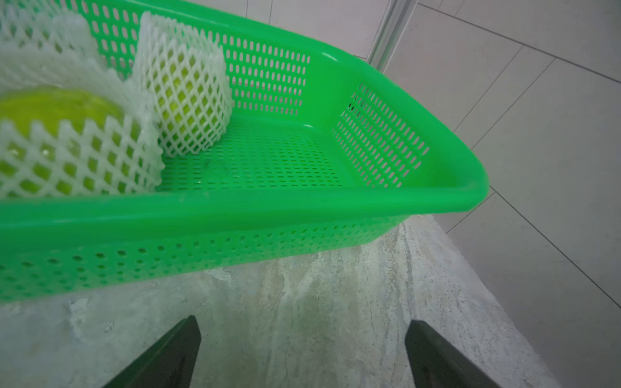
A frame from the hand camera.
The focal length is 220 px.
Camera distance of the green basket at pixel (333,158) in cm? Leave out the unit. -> 28.7
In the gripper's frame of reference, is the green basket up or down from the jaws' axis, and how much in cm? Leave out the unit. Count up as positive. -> 1.2
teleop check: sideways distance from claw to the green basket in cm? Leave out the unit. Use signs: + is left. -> -4.0
